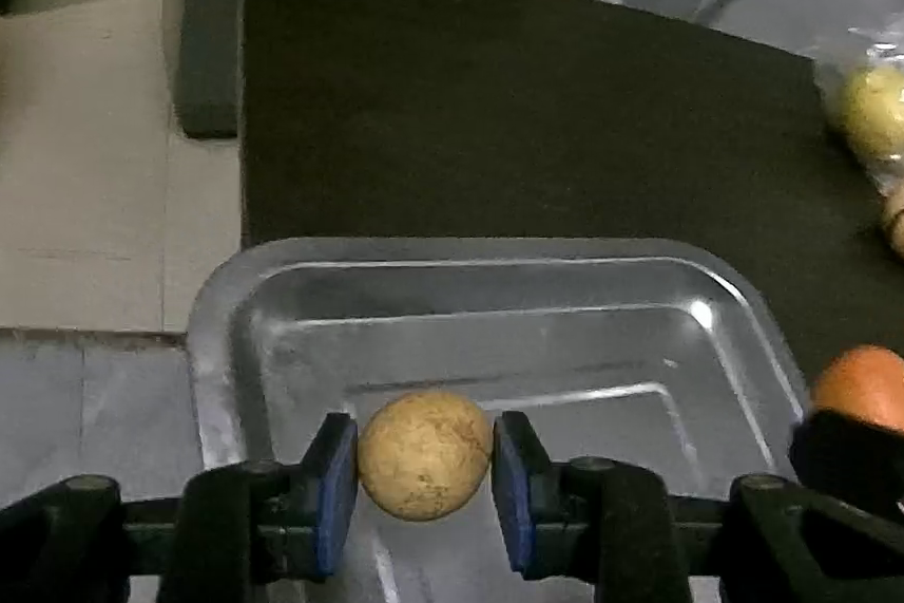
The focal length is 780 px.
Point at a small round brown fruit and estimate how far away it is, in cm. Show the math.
Pixel: (424, 455)
Endpoints: (425, 389), (425, 522)
Apparent span = 522 - 389 = 133 px
True span ≈ 2.6 cm
Depth = focal length · true span / apparent span = 780 · 2.6 / 133 = 15.2 cm
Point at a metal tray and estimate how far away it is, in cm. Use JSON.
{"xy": [725, 300], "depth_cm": 28.1}
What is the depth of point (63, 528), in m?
0.08
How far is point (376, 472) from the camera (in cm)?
14.1
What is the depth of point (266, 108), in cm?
29.0
